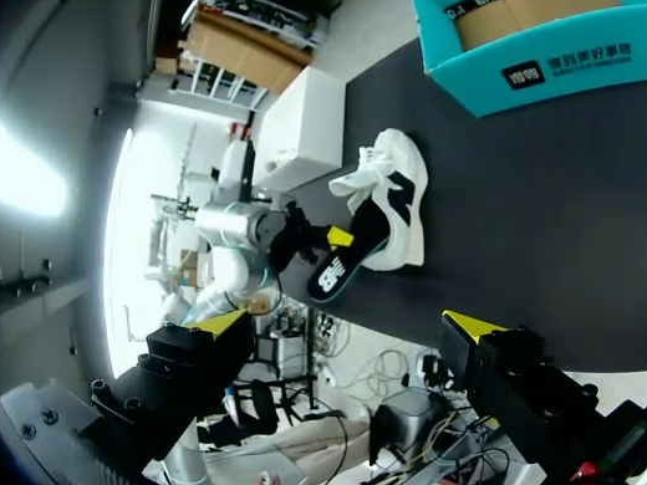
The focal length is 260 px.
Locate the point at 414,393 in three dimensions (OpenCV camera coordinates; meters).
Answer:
(0.426, 0.754, 1.085)

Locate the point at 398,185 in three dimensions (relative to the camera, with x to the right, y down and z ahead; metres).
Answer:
(0.135, -0.101, 0.453)

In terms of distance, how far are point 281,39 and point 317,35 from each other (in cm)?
57.5

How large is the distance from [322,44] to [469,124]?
11.166ft

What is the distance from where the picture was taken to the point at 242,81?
4100mm

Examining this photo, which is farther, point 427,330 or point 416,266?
point 416,266

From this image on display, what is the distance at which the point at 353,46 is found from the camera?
214.0 centimetres

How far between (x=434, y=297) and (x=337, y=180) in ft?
0.89

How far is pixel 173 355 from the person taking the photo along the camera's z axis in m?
0.08

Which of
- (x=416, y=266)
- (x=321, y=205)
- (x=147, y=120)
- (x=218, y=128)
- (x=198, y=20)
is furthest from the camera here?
(x=218, y=128)

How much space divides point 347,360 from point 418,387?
74.5 cm

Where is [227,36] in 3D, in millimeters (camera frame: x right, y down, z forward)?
(-1313, -2554, 2423)

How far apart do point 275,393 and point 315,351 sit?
45.70 inches

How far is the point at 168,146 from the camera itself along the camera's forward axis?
4.31 meters

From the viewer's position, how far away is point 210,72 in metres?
4.00

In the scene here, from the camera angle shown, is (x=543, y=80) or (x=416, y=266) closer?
(x=543, y=80)

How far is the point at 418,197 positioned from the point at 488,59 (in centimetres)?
28.3

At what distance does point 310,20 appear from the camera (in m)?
2.71

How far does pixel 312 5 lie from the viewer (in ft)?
8.91

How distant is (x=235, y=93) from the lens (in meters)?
4.42

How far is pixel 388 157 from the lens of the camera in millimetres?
466

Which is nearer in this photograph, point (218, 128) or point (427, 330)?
point (427, 330)

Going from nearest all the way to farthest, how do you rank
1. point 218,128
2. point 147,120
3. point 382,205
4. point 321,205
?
point 382,205 → point 321,205 → point 147,120 → point 218,128
